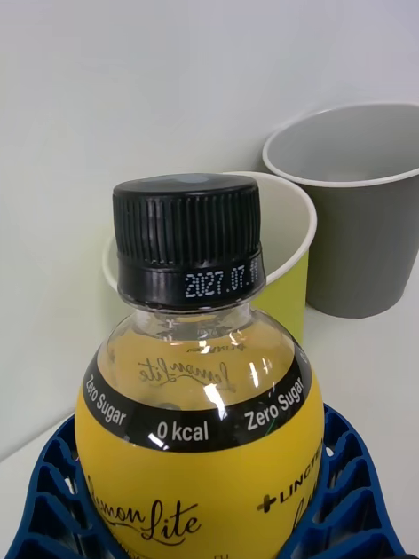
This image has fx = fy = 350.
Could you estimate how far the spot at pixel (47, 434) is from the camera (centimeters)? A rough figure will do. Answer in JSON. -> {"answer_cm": 48}
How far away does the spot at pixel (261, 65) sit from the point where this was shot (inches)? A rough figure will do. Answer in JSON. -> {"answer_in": 16}
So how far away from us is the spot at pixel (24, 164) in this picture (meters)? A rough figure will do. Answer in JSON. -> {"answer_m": 0.31}
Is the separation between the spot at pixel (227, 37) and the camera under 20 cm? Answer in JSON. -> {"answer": false}
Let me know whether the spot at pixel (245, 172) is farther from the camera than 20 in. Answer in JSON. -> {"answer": false}
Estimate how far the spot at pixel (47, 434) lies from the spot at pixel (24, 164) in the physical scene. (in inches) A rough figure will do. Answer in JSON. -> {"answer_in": 14}
